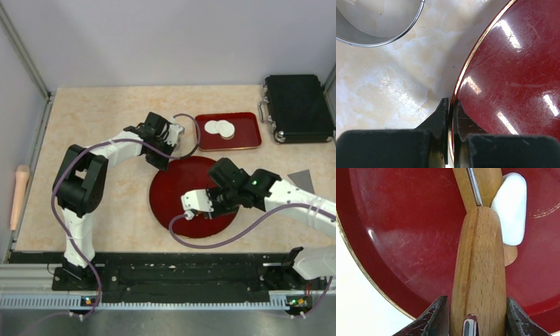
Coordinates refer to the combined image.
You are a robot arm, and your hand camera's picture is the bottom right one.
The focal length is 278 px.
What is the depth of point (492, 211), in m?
0.166
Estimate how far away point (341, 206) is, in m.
0.176
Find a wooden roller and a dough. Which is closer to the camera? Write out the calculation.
Wooden roller: pixel (478, 263), depth ≈ 13.5 cm
Dough: pixel (510, 208), depth ≈ 17.8 cm
Depths: 13.5 < 17.8
Closer to the camera: wooden roller
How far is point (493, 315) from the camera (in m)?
0.120
